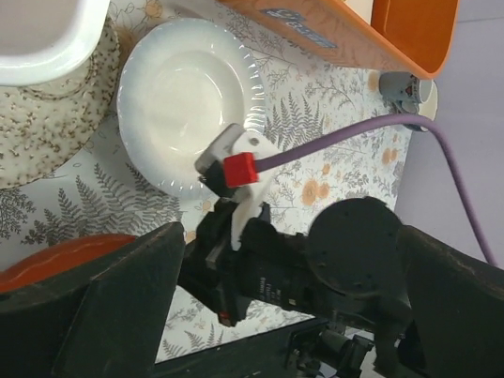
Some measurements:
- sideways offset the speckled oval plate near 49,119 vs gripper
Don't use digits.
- left by twenty centimetres
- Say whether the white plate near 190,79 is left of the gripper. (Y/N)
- Y
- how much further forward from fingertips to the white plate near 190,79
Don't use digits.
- twenty-five centimetres
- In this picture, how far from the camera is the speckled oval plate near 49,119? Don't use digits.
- thirty centimetres
